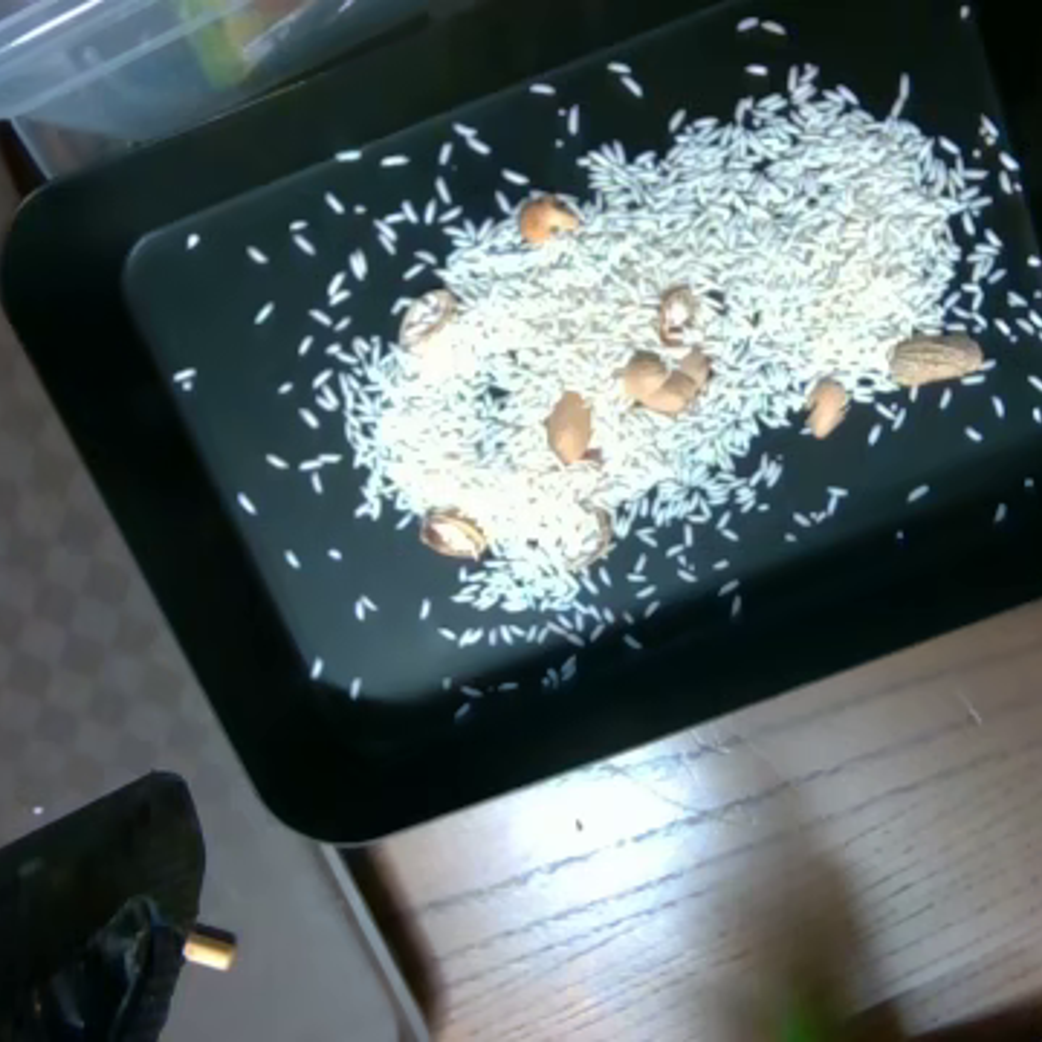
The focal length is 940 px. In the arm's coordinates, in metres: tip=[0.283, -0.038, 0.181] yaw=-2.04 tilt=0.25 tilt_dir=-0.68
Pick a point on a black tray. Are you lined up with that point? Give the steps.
Black tray: pixel (366, 762)
Where the gripper would land: (620, 517)
Offset right in the image ≈ -0.080 m
Offset up in the image ≈ -0.077 m
Image right, in the arm's axes = (cos(yaw), sin(yaw)) = (cos(-2.04), sin(-2.04)) = (-0.452, -0.892)
Image up, in the arm's axes = (-sin(yaw), cos(yaw)) = (0.892, -0.452)
Move = offset right × image right + offset up × image up = -0.080 × (-0.452, -0.892) + (-0.077) × (0.892, -0.452) = (-0.033, 0.106) m
Goal = tip + move = (0.283, -0.038) + (-0.033, 0.106) = (0.250, 0.068) m
Distance to move = √((-0.033)² + 0.106²) = 0.111 m
Lined up (within 0.02 m)? 0.111 ≥ 0.02, so no
